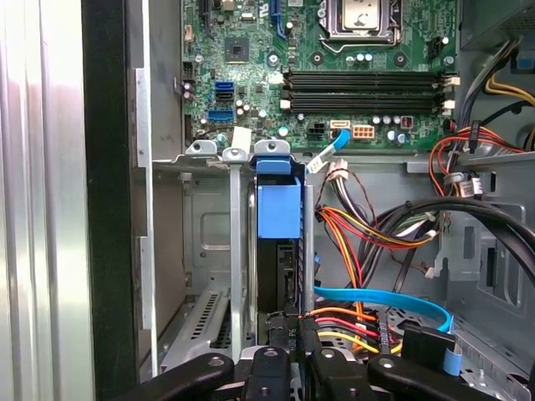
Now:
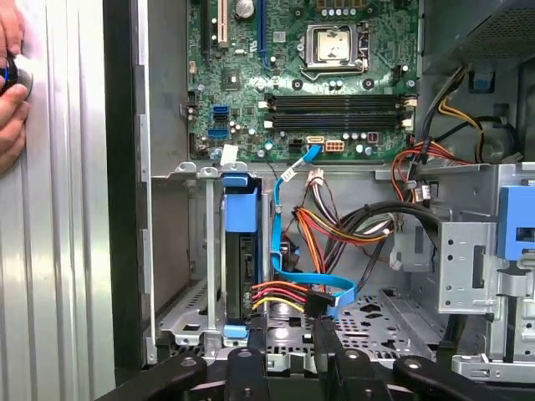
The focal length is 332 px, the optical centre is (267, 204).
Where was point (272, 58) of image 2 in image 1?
[289, 24]
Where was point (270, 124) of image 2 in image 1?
[287, 104]
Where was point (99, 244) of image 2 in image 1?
[68, 250]
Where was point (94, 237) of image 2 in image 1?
[61, 245]
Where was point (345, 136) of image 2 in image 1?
[376, 120]
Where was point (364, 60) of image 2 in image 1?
[396, 31]
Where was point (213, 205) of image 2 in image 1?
[239, 199]
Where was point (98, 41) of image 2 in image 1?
out of view
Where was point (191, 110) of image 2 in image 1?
[187, 86]
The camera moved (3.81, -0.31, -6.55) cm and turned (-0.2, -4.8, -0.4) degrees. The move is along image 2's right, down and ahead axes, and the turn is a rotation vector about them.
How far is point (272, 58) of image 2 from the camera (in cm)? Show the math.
In image 1: (289, 24)
Lens distortion: small
Without the rotation = (289, 24) rotated by (0.2, 4.8, 0.4) degrees = (319, 21)
Disparity in x = 319 - 272 = 47 px
Pixels from centre = 319 - 267 = 52 px
Depth = (focal length * move right - pixels from centre * move ahead) / disparity = (332 * 3.81 - 52 * (-6.55)) / 47 = (1264.92 - (-340.6)) / 47 = 1605.52 / 47 = 34.2 cm
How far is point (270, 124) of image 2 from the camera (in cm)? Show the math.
In image 1: (287, 104)
Lens distortion: small
Without the rotation = (287, 104) rotated by (0.2, 4.8, 0.4) degrees = (316, 102)
Disparity in x = 316 - 270 = 46 px
Pixels from centre = 316 - 267 = 49 px
Depth = (focal length * move right - pixels from centre * move ahead) / disparity = (332 * 3.81 - 49 * (-6.55)) / 46 = (1264.92 - (-320.95)) / 46 = 1585.87 / 46 = 34.5 cm
